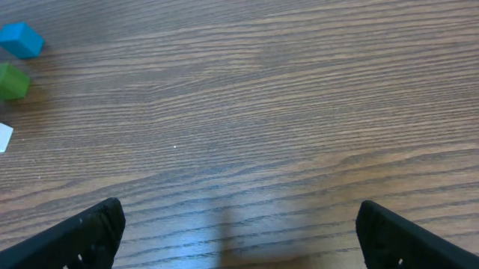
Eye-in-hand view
remaining TCP advance to the green cube seen at (13, 78) in millimetres? A rough figure will do.
Answer:
174 mm.
How big is the sideways gap from the hand to the green cube seen at (13, 78), and which way in millimetres? A rough figure will do.
Answer:
From here, 237 mm to the left.
In your own frame, how far and which ways do you need to move to touch the blue cube seen at (20, 40) in millimetres? A rough figure will do.
Answer:
I'd say 248 mm to the left, 40 mm up and 214 mm forward.
